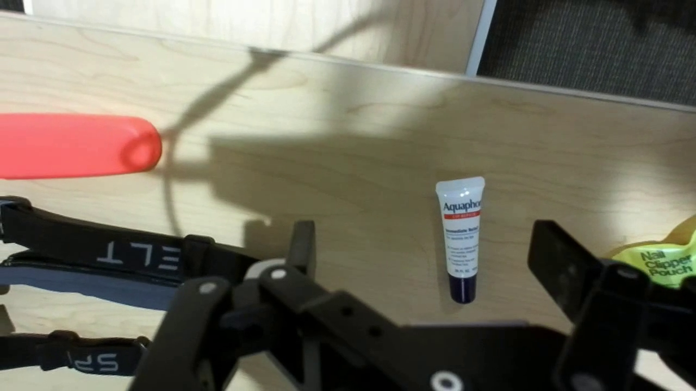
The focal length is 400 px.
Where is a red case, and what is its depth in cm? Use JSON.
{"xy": [81, 145], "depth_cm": 25.1}
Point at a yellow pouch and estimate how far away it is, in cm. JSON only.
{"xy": [666, 260], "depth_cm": 24.2}
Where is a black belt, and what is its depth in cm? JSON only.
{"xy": [130, 252], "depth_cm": 26.1}
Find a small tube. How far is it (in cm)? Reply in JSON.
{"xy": [461, 239], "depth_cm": 24.4}
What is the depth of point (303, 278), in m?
0.11
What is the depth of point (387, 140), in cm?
24.3
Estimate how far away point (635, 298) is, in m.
0.10
